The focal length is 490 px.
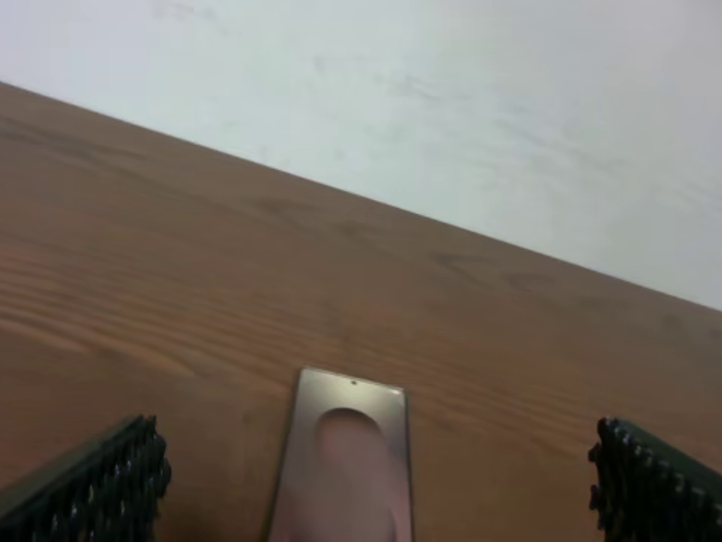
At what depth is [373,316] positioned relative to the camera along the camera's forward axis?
16.43 inches

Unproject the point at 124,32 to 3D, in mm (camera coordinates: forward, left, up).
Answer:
(506, 239, 241)

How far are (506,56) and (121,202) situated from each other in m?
0.413

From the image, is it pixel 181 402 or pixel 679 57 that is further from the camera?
pixel 679 57

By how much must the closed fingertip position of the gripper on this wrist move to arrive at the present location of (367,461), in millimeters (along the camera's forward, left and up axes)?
(200, 0, -81)

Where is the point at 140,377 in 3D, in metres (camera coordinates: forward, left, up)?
(0.295, 0.129, -0.062)

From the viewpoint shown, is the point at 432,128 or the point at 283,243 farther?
the point at 432,128

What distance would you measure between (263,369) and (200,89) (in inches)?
13.82

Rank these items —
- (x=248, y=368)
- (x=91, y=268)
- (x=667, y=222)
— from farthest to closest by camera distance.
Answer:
(x=667, y=222), (x=91, y=268), (x=248, y=368)

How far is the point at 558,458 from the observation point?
34.8 centimetres

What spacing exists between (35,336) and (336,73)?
38.0 cm

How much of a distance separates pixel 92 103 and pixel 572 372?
0.570 meters

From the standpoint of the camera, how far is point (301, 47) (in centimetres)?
51.4

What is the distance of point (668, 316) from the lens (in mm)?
633

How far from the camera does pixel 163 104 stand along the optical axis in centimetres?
54.5

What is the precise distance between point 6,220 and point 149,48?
245 millimetres

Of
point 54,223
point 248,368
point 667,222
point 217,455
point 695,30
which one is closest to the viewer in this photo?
point 217,455

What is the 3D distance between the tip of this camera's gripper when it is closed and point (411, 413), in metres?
0.256

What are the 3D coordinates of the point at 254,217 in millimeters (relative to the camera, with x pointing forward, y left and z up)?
(486, 103, 52)

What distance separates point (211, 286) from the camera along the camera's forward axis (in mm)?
380

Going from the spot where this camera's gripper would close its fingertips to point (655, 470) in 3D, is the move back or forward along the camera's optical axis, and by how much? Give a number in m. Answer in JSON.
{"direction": "back", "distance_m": 0.019}

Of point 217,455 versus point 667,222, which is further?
point 667,222

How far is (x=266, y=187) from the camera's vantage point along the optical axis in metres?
0.543

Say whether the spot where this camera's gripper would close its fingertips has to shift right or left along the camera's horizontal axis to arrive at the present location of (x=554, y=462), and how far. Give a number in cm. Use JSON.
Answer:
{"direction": "right", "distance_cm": 13.5}

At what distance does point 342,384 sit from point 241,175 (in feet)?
1.008

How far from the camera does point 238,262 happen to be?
41.7 centimetres

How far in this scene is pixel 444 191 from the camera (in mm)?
605
